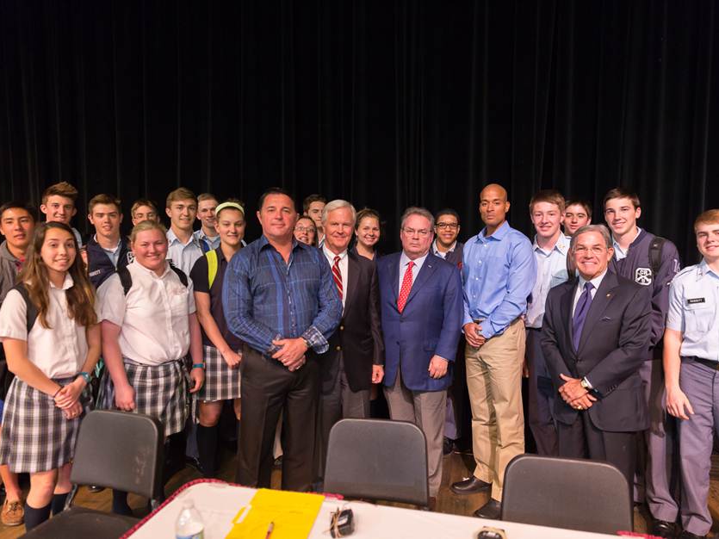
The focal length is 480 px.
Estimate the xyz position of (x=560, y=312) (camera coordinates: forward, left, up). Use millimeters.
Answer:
(2509, -1063, -224)

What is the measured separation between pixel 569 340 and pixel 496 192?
3.36ft

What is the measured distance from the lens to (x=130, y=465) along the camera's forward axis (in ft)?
6.12

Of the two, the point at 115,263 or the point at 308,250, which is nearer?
the point at 308,250

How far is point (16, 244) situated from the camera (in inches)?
110

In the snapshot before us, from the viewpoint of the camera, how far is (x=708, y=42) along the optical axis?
3672mm

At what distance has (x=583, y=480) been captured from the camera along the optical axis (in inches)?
62.1

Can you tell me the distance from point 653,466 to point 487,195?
6.00 feet

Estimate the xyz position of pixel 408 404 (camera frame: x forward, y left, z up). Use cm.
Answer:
(290, -30, -82)

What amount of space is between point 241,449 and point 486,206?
2.03m

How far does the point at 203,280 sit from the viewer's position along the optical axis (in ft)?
9.50

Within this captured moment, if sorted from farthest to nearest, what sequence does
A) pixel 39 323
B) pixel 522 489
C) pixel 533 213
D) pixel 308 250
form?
pixel 533 213 → pixel 308 250 → pixel 39 323 → pixel 522 489

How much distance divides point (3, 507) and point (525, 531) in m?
3.00

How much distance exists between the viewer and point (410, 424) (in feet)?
6.03

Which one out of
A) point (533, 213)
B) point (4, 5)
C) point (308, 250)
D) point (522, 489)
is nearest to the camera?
point (522, 489)

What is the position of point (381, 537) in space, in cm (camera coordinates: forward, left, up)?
(136, -6, -76)

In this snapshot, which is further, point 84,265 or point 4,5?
point 4,5

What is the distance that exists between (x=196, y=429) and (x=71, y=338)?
45.9 inches

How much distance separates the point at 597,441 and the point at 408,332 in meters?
1.10

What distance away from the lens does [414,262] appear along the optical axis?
9.46 feet

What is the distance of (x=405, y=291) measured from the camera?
2.85m

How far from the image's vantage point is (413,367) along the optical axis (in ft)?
9.14

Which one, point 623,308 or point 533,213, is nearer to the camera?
point 623,308
